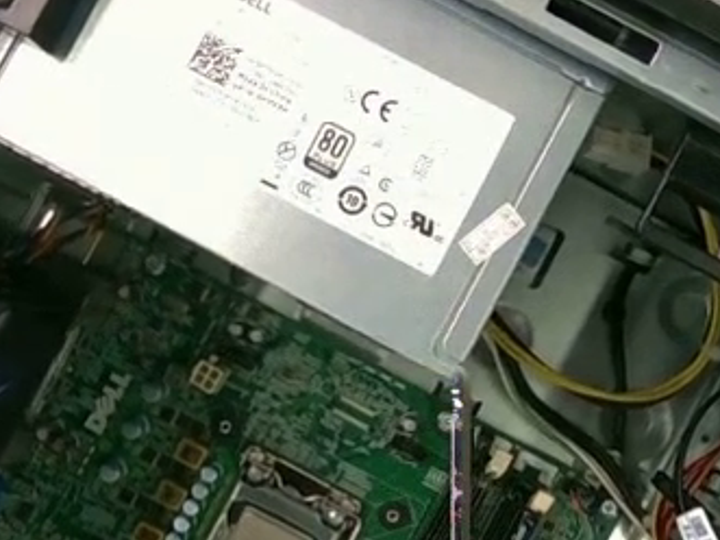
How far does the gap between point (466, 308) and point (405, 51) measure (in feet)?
0.204

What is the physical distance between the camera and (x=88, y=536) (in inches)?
13.40

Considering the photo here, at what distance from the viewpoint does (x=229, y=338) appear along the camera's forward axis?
34.6 cm

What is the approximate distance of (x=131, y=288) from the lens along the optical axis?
34.9 centimetres

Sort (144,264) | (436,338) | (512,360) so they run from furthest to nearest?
(144,264) > (512,360) > (436,338)

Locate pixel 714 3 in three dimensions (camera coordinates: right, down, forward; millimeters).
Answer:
(76, -57, 186)

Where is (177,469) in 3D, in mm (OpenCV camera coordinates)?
(-72, 79, 340)

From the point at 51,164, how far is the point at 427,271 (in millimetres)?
93

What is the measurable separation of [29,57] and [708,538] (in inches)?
8.88

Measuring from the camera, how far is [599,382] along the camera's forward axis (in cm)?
34.4

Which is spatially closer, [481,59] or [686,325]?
[481,59]

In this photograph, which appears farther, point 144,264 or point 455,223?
point 144,264

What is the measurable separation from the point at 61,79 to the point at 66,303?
10.7 cm

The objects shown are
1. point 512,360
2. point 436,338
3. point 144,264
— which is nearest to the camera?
point 436,338

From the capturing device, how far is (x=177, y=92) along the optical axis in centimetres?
21.0

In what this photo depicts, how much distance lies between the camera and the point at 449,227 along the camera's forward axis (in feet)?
0.665

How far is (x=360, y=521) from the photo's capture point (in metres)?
0.332

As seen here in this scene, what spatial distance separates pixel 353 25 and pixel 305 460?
0.187 meters

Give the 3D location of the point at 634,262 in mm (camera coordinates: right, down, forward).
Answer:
(112, -3, 348)

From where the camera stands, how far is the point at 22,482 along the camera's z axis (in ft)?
1.127

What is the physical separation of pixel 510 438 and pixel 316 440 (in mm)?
77

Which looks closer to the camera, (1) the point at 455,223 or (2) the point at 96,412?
(1) the point at 455,223

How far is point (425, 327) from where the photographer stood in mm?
201
